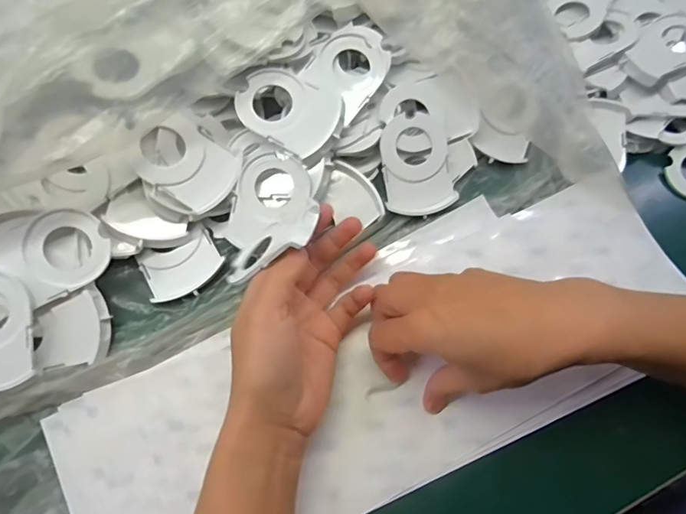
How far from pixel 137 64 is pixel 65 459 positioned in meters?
0.268

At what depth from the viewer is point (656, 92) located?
15.12 inches

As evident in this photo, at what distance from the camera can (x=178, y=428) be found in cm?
31.2

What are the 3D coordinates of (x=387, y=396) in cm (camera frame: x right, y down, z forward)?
(3.2, 9.6, 31.8)

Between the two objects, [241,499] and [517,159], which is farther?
[517,159]

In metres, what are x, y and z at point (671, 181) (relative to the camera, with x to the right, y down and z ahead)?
(0.287, -0.066, 0.383)

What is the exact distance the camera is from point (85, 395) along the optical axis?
31.7 centimetres

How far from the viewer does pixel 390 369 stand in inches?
12.35

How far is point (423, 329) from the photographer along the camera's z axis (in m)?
0.263

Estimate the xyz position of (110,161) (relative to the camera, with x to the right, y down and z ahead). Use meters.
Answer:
(-0.165, -0.068, 0.347)

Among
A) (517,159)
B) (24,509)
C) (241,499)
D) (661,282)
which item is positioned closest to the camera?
(241,499)

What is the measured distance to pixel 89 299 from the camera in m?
0.330

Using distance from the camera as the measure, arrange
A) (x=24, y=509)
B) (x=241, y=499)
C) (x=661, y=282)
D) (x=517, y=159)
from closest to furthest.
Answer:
(x=241, y=499) → (x=24, y=509) → (x=661, y=282) → (x=517, y=159)

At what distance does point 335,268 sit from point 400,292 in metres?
0.058

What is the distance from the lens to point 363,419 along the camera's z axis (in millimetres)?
314

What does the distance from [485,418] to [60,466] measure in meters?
0.278

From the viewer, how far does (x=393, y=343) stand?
0.933ft

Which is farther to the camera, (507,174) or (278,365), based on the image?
(507,174)

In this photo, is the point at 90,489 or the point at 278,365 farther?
the point at 90,489

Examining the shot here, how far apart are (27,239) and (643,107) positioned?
488 millimetres

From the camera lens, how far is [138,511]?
296 millimetres

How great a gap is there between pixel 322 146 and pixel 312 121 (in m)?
0.021

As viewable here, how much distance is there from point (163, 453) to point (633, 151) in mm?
440
